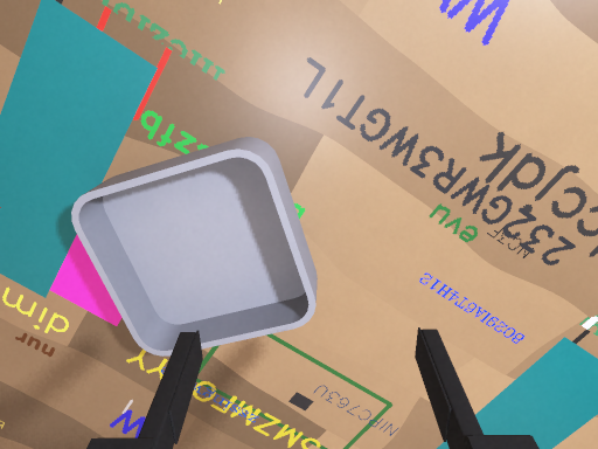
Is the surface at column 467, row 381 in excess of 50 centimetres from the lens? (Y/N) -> N
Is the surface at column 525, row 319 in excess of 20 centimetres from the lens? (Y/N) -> Y
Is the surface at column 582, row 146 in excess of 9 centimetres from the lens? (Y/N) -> Y
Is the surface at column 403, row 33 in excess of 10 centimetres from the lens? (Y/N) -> Y
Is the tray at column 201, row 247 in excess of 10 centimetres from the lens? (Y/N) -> Y
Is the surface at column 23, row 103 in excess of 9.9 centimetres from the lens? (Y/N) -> Y
